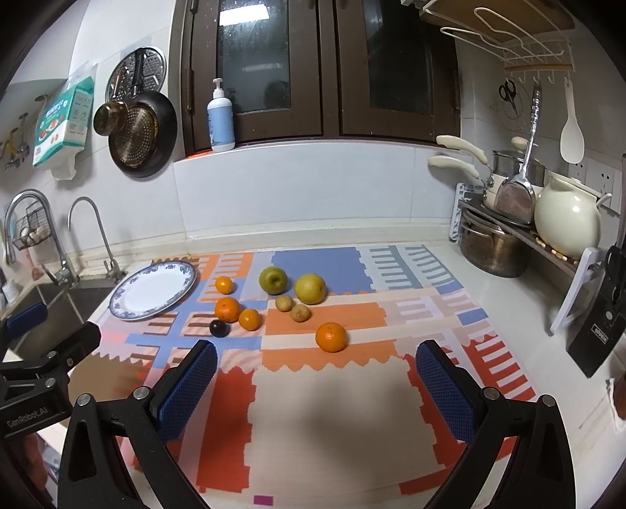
[request] Pick the nearer of pixel (187, 378) and pixel (324, 422). Reply in plain English.
[reply] It's pixel (187, 378).
[request] Camera distance of pixel (231, 154) (millimeters)? Reply in plain English.
[reply] I'd say 473 mm.
[request] Pixel (448, 280) is how far from the camera (millimeters)? Reply in plain English.
[reply] Roughly 423 mm from the viewpoint.
[request] What's the distance between pixel (187, 378) and pixel (440, 158) (millimeters)? Reply in plain English.
[reply] That's roughly 591 mm.
[request] Is the gap between the camera and pixel (440, 158) smaller than 350 mm? (yes/no)
[reply] no
[request] What's the camera's distance to pixel (214, 158) (millimeters)? Reply in plain English.
[reply] I'd estimate 474 mm.
[request] I'd like the distance from the camera to pixel (222, 165). (Unit: millimeters) Reply in plain English.
[reply] I'd say 484 mm.
